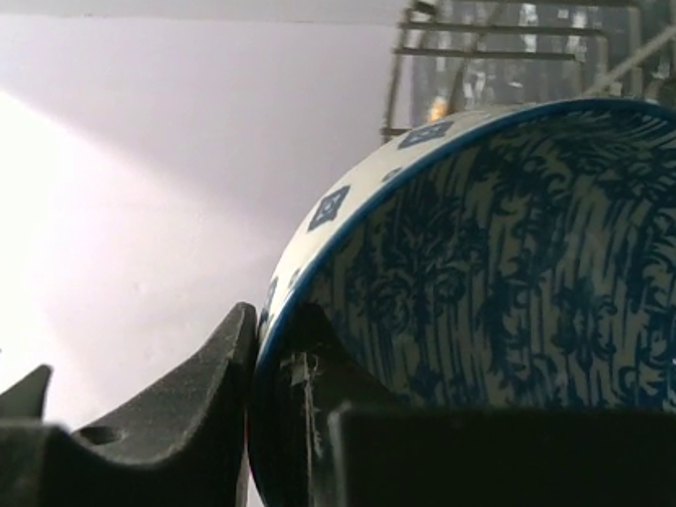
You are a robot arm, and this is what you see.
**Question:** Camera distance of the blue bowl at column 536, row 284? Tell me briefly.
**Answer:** Approximately 0.177 m.

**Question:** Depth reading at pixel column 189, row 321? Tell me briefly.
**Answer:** About 1.009 m from the camera.

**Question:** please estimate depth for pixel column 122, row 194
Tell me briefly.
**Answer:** It's 0.996 m away.

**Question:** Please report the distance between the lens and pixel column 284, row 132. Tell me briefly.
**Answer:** Depth: 0.997 m.

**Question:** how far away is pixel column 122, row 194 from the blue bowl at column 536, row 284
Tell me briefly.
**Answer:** About 0.914 m apart.

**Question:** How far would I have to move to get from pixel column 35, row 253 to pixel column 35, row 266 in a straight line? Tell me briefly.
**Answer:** About 0.021 m apart.

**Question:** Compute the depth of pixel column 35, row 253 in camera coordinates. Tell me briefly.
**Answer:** Pixel column 35, row 253 sits about 0.996 m away.

